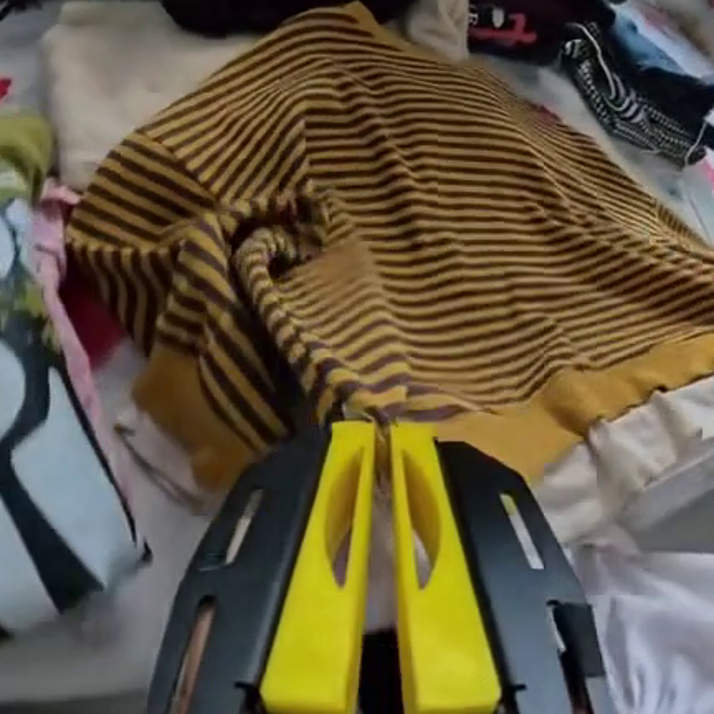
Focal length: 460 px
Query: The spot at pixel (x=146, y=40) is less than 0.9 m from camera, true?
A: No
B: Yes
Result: B
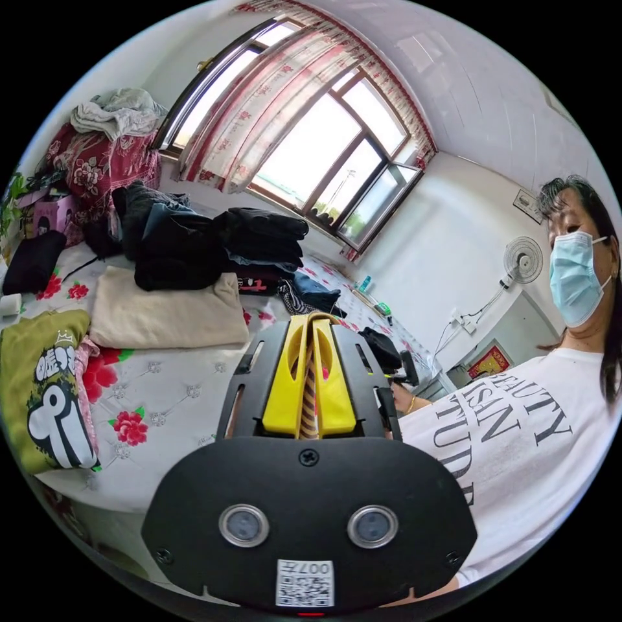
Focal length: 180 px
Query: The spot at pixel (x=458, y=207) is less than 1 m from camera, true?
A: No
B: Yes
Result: A
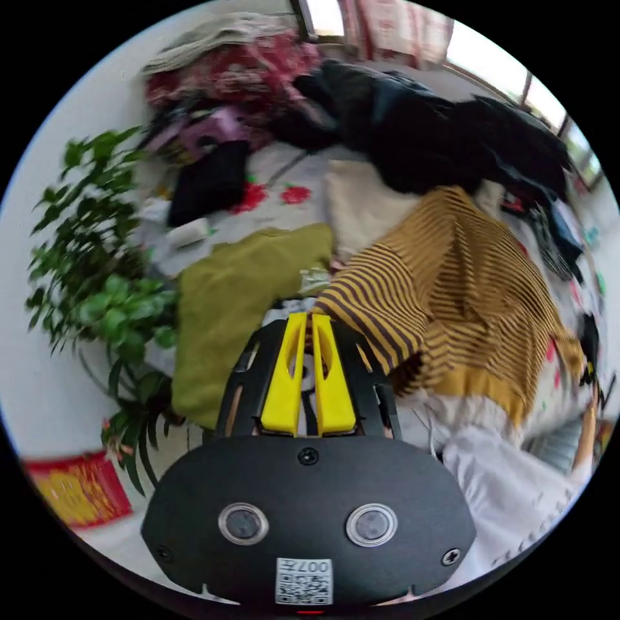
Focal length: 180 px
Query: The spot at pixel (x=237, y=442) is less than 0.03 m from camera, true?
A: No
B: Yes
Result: A
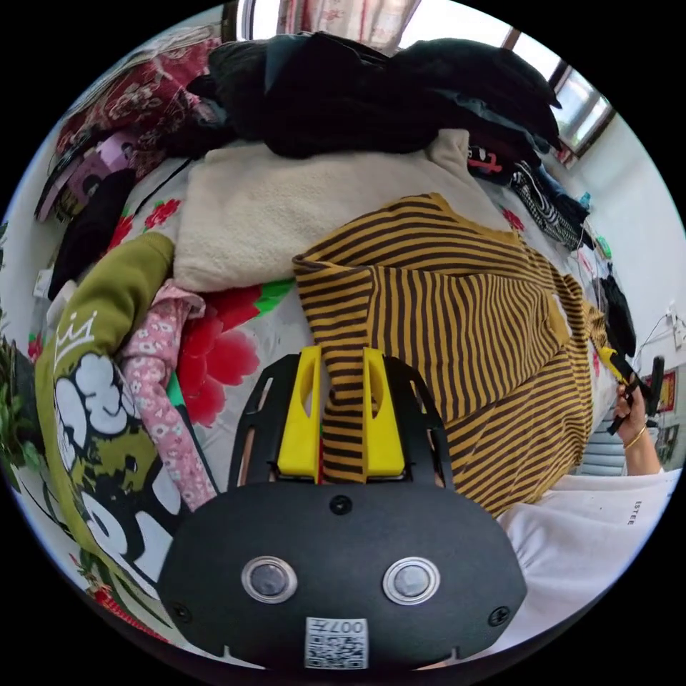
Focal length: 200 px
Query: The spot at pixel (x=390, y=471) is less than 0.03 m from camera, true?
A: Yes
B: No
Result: B
